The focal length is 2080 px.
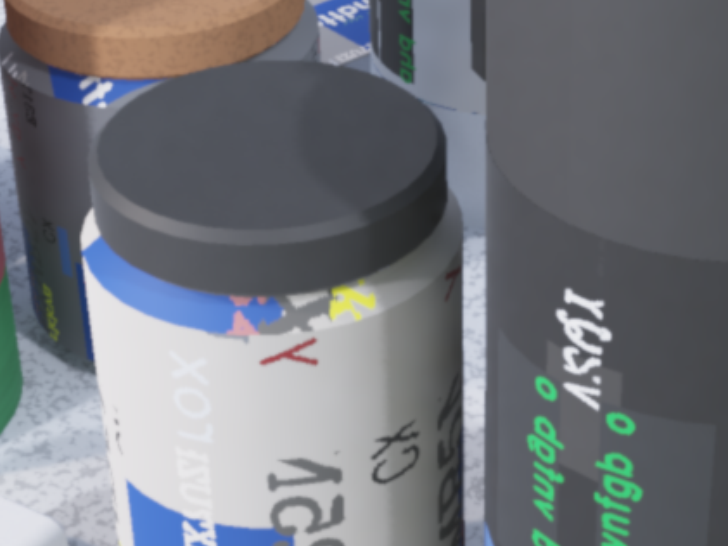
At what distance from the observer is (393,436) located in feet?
1.343

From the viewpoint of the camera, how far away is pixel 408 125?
410 mm

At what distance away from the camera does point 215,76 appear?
429 mm

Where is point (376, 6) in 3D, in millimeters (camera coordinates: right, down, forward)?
(4, -81, 625)

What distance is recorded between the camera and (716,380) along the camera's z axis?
1.143 feet

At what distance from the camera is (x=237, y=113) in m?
0.416

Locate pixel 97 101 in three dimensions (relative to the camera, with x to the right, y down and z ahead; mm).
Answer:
(-67, -43, 524)

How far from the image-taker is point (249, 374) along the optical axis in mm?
391

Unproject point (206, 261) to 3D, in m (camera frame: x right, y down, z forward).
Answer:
(-0.029, -0.002, 0.383)

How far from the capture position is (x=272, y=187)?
0.392m

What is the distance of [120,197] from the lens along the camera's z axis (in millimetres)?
391

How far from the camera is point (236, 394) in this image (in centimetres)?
39.5
